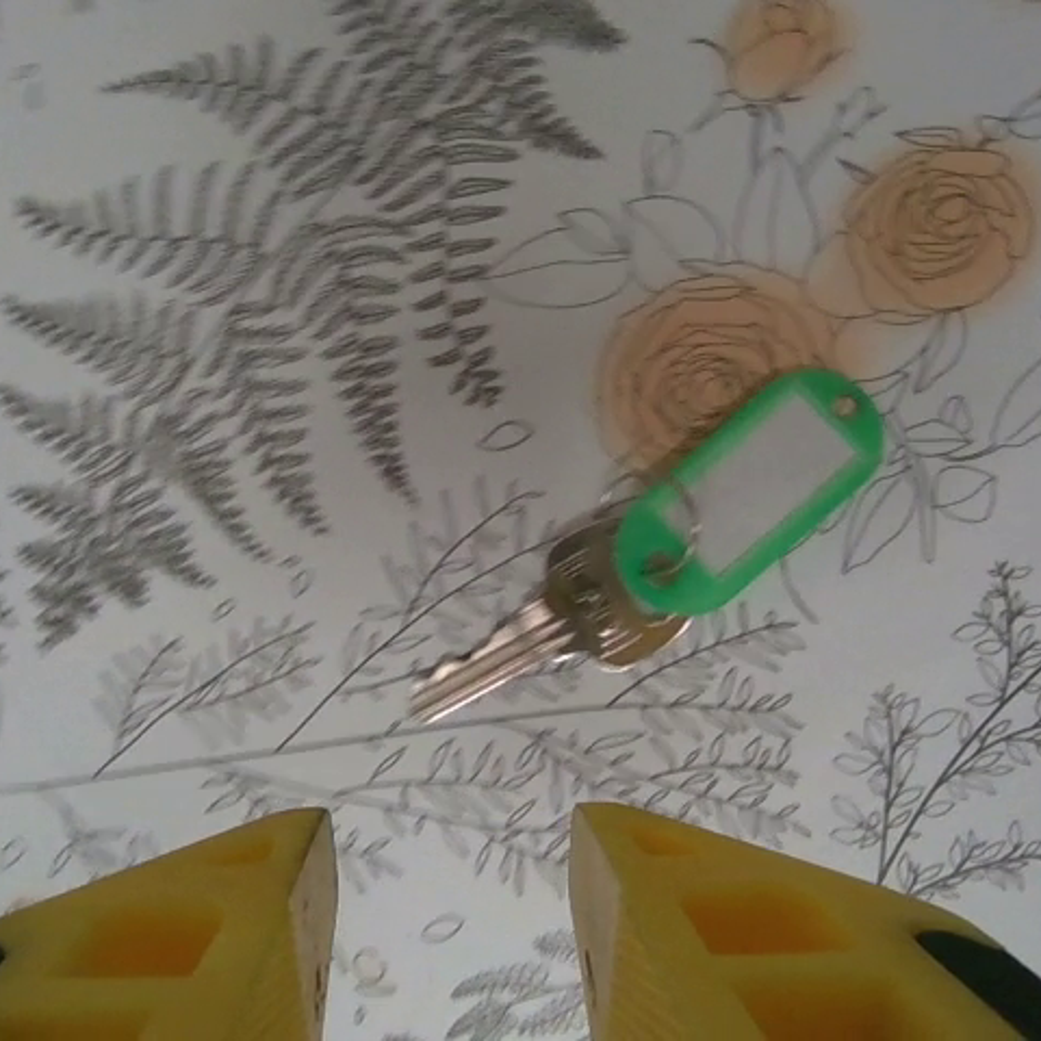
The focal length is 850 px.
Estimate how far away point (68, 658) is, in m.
0.170
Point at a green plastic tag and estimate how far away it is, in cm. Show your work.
Position in the image: (799, 450)
Opposite edges: (634, 596), (863, 392)
Span in the image = sqrt((863 - 634)**2 + (596 - 392)**2) = 307 px
Physical span ~ 4.9 cm
Depth = focal length * physical span / span in the image = 850 * 4.9 / 307 = 13.6 cm
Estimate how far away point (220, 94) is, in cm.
16.0
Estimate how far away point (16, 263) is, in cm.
17.1
